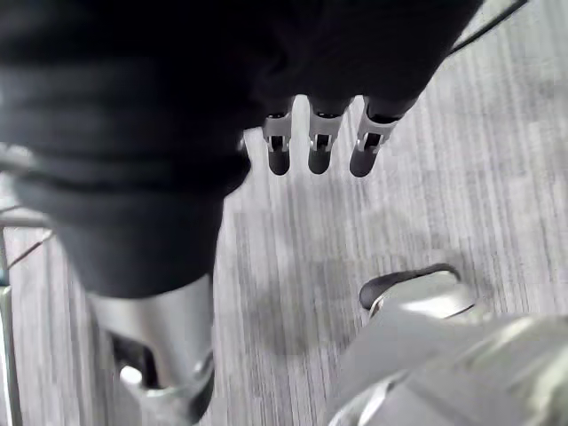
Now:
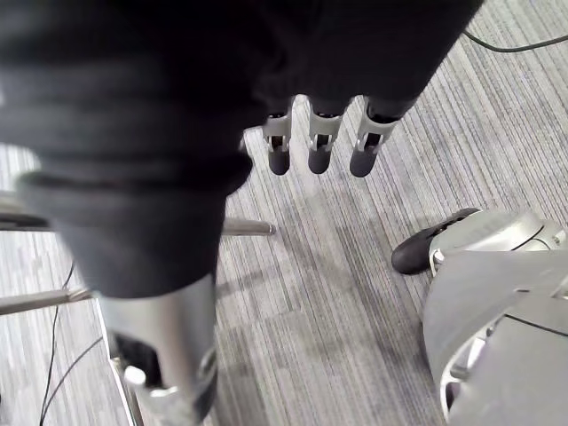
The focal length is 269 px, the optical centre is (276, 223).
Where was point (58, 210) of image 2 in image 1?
on the gripper
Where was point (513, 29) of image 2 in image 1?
hidden
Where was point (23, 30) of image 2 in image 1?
on the gripper
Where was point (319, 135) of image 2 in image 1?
on the gripper
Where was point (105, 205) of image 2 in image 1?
on the gripper
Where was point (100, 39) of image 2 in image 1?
on the gripper
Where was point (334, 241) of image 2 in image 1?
[230, 231]
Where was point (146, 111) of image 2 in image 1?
on the gripper
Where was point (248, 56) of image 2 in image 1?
on the gripper
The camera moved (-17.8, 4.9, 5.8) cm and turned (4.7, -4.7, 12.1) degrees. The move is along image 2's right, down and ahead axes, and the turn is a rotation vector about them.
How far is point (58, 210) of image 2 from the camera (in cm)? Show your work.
Same point in image 1: it moves with the camera, so can't triangulate
Depth by eye ≈ 5.3 cm
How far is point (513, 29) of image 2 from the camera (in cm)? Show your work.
Same point in image 1: hidden, so can't triangulate
Depth by eye ≈ 50.3 cm
